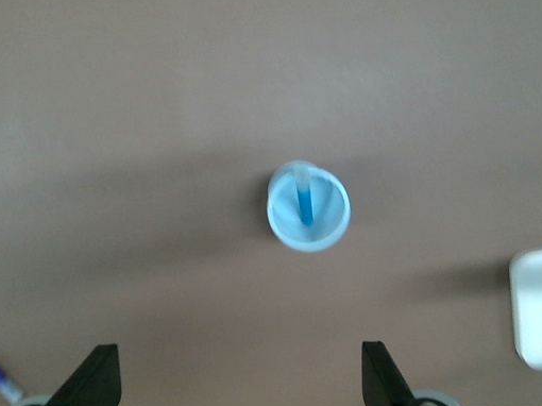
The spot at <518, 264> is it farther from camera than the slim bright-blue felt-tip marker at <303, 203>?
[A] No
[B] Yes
[B] Yes
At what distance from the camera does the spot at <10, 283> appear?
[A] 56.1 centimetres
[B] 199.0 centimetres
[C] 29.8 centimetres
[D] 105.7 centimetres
[A] 56.1 centimetres
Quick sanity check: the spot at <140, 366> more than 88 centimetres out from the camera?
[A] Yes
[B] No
[B] No
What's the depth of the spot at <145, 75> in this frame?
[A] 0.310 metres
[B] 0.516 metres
[B] 0.516 metres
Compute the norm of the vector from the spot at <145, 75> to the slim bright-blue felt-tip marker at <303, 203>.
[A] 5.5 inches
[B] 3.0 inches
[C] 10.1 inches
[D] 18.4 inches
[C] 10.1 inches
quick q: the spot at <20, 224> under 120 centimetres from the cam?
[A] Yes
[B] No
[A] Yes
